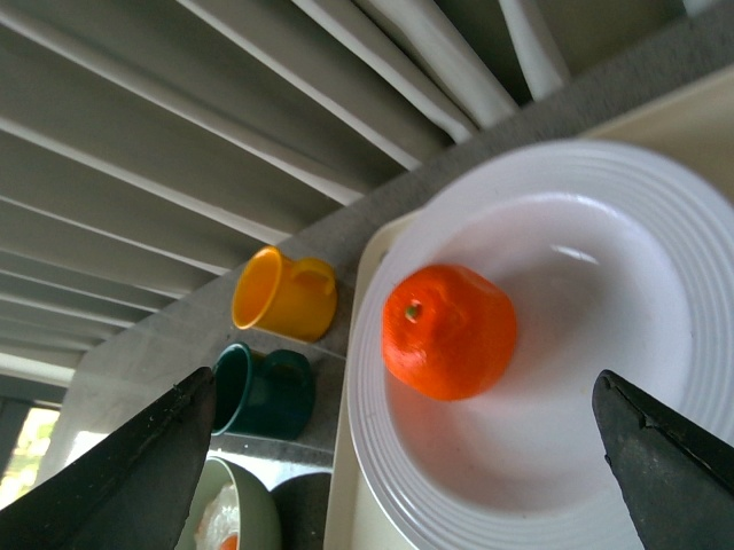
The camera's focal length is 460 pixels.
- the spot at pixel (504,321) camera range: 23.7 cm
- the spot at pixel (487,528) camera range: 20.6 cm
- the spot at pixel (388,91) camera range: 34.9 cm
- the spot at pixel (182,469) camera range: 8.4 cm
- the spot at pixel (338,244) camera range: 45.9 cm
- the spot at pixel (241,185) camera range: 48.5 cm
